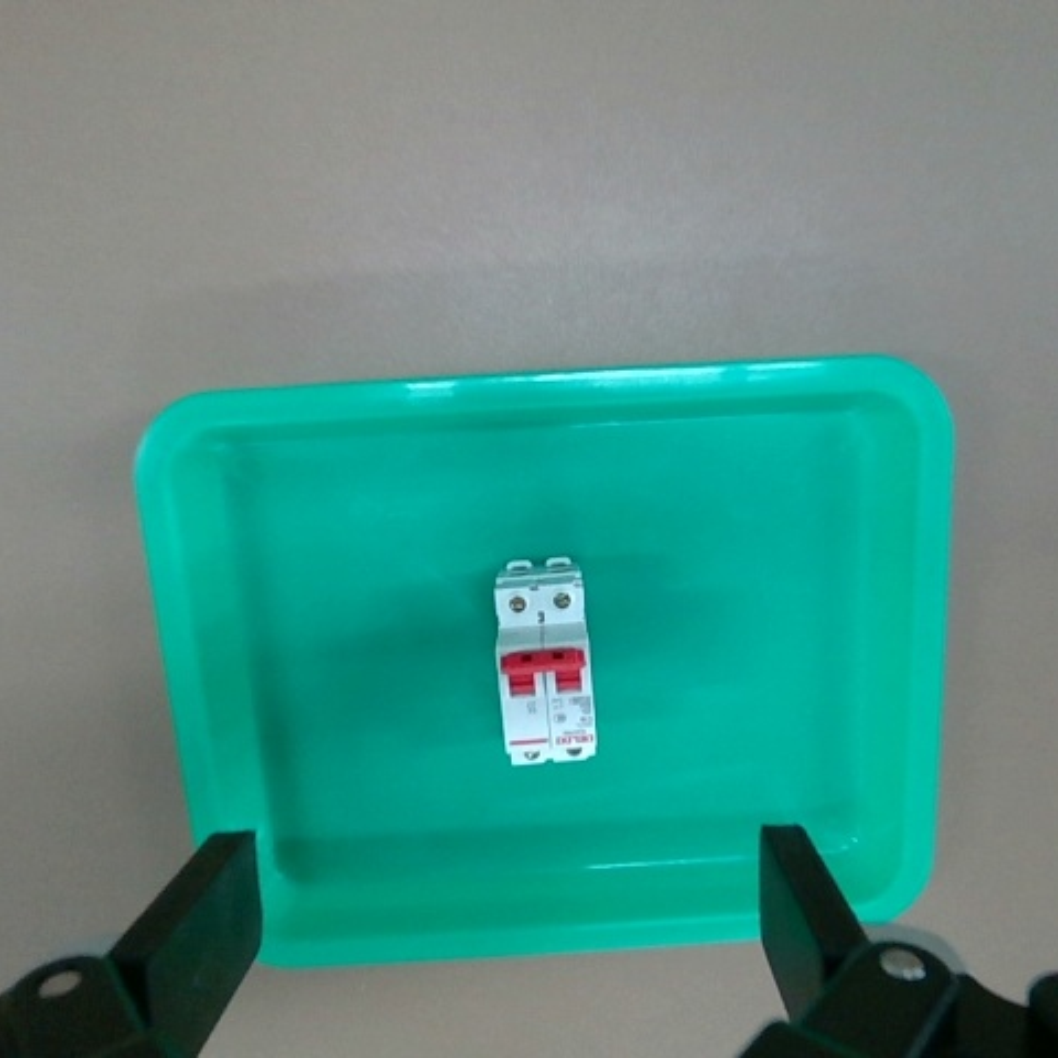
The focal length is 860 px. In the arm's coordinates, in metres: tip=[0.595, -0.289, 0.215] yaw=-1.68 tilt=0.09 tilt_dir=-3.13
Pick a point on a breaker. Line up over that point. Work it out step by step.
Breaker: at (545, 662)
Where the gripper would land: (528, 591)
Gap right in the image ≈ 0.007 m
Gap up in the image ≈ -0.018 m
Image right, in the arm's axes = (cos(yaw), sin(yaw)) = (cos(-1.68), sin(-1.68)) = (-0.109, -0.994)
Image up, in the arm's axes = (-sin(yaw), cos(yaw)) = (0.994, -0.109)
Move = gap right * image right + gap up * image up = 0.007 * (-0.109, -0.994) + (-0.018) * (0.994, -0.109) = (-0.019, -0.005) m
Target = tip + move = (0.595, -0.289) + (-0.019, -0.005) = (0.576, -0.294) m
Length of the move = sqrt((-0.019)^2 + (-0.005)^2) = 0.01965 m
Lined up already (within 0.02 m)? 0.01965 < 0.02, so yes
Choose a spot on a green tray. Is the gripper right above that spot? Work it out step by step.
Green tray: at (296, 552)
Where the gripper would land: (528, 591)
Gap right in the image ≈ -0.104 m
Gap up in the image ≈ 0.009 m
Image right, in the arm's axes = (cos(yaw), sin(yaw)) = (cos(-1.68), sin(-1.68)) = (-0.109, -0.994)
Image up, in the arm's axes = (-sin(yaw), cos(yaw)) = (0.994, -0.109)
Move = gap right * image right + gap up * image up = -0.104 * (-0.109, -0.994) + 0.009 * (0.994, -0.109) = (0.020, 0.102) m
Target = tip + move = (0.595, -0.289) + (0.020, 0.102) = (0.615, -0.187) m
Length of the move = sqrt(0.020^2 + 0.102^2) = 0.104 m
Lined up (within 0.02 m)? 0.104 >= 0.02, so no
